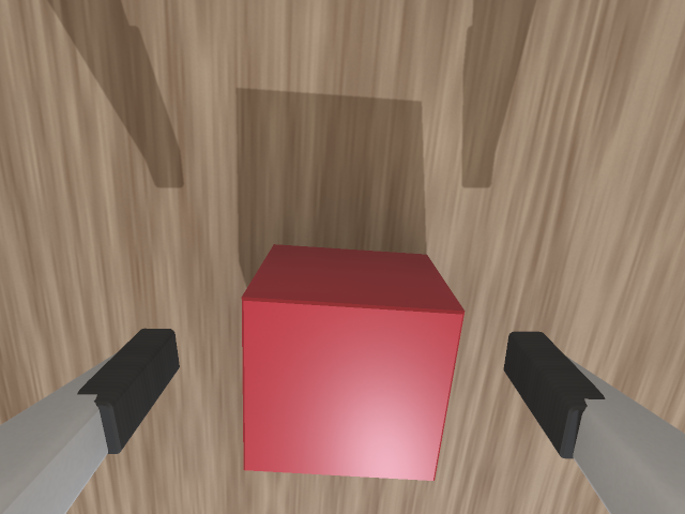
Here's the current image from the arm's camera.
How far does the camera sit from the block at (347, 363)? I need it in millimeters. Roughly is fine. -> approximately 97 millimeters
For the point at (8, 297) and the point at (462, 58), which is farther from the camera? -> the point at (8, 297)
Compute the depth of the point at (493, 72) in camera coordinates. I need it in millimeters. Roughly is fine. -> approximately 119 millimeters
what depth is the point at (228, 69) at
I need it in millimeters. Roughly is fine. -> approximately 119 millimeters
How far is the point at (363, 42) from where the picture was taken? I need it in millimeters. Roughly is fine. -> approximately 117 millimeters
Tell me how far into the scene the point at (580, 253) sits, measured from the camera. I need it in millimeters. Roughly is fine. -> approximately 137 millimeters
